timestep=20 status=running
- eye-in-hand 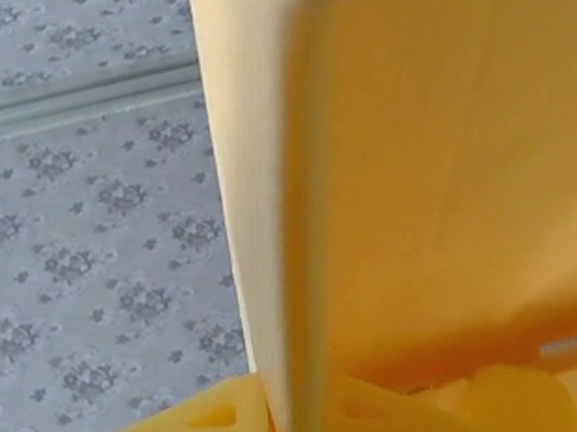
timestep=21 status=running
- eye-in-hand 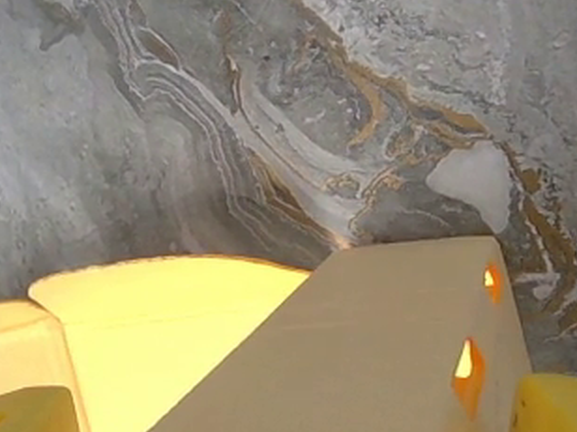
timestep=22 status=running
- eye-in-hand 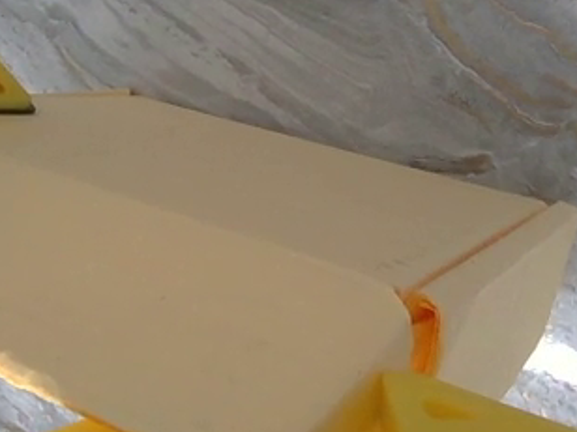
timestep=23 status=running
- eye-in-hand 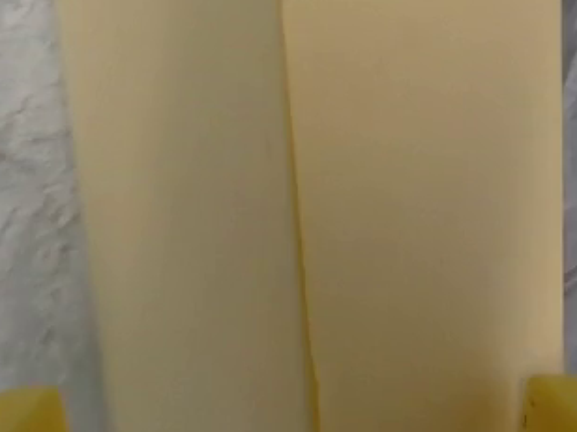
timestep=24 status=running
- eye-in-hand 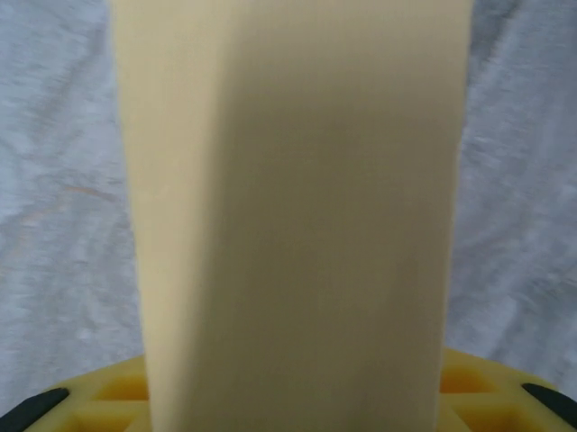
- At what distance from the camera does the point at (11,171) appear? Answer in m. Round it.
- 0.12m
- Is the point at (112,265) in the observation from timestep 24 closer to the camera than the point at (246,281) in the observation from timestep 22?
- no
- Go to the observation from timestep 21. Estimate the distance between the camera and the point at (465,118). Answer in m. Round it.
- 0.17m
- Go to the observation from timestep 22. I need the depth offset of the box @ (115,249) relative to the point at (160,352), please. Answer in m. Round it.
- 0.02m
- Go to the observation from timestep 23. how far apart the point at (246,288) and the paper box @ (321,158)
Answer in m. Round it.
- 0.02m
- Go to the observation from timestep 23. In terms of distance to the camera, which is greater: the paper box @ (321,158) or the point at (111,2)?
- the point at (111,2)
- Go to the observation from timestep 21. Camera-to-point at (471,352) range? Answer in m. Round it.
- 0.12m
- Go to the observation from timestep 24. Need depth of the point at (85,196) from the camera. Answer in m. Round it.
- 0.13m
